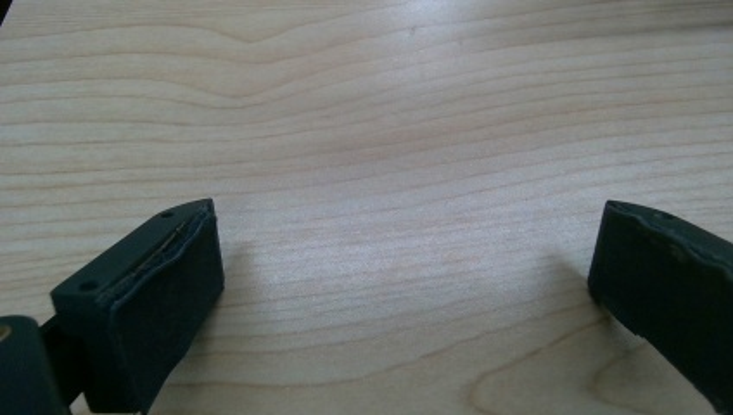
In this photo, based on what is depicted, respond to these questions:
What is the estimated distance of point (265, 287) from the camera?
3.83 inches

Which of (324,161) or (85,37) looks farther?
(85,37)

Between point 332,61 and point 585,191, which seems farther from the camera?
point 332,61

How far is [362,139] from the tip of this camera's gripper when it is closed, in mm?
26

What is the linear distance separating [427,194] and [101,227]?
9.3 cm

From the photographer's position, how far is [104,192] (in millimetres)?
109

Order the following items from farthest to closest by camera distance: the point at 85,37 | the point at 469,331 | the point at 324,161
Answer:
the point at 85,37
the point at 324,161
the point at 469,331

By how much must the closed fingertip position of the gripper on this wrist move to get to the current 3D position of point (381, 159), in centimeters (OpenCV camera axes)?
(-0.6, -1.6, 0.1)

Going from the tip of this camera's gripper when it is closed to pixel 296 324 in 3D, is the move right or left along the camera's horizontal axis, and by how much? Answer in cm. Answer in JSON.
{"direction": "left", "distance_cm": 2.7}

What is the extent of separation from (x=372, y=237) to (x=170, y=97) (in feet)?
0.269

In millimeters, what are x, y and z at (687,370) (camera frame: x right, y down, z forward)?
(55, 28, 64)

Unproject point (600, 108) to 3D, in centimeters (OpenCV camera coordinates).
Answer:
(7.5, -3.2, 11.9)

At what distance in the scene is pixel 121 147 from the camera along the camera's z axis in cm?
11.5

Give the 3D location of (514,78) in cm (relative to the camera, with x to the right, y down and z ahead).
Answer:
(4.9, -4.3, 12.4)

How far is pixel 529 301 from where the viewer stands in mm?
95

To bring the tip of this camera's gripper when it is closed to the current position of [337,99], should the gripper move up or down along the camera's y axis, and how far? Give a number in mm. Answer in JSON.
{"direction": "up", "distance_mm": 37}

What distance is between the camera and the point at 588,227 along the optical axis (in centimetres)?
10.3

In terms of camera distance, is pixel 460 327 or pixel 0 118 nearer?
pixel 460 327

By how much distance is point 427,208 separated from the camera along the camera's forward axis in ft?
0.347

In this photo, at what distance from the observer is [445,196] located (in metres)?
0.107

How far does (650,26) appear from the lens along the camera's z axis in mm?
132

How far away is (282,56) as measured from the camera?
0.423 ft

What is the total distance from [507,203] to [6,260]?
0.455 ft

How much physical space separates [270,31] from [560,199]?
0.112 meters

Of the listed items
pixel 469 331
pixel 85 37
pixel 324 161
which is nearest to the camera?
pixel 469 331

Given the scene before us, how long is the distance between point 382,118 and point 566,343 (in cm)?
8.0

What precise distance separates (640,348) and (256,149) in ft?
0.376
